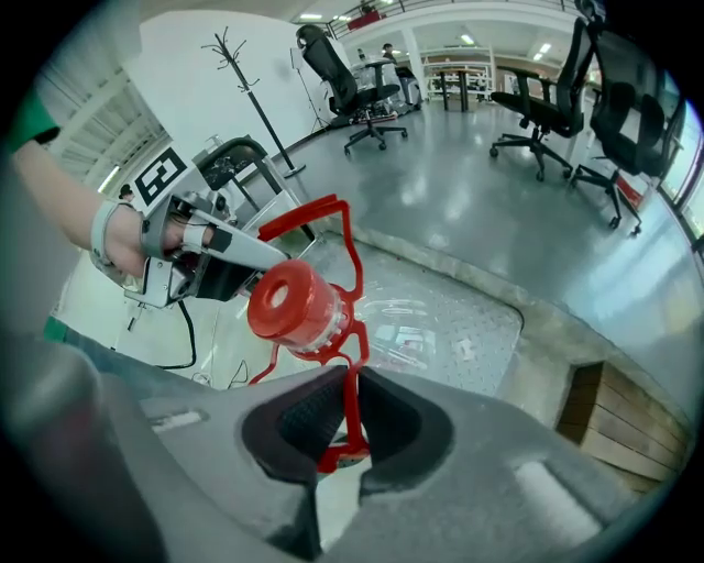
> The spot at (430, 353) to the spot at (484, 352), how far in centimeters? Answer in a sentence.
I'd say 18.8 centimetres.
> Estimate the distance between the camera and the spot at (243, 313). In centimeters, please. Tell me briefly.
Approximately 112.0 centimetres.
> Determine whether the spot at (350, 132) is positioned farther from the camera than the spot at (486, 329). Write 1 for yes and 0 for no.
1
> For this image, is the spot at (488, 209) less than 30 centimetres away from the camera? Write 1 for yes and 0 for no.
0
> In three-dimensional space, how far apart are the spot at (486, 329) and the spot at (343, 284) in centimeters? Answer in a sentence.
I'd say 60.5 centimetres.
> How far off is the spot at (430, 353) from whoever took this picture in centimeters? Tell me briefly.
Approximately 50.4 centimetres.
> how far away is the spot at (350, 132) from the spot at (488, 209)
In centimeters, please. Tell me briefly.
Around 248.7 centimetres, point to point.
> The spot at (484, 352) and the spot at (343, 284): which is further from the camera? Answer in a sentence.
It's the spot at (343, 284).
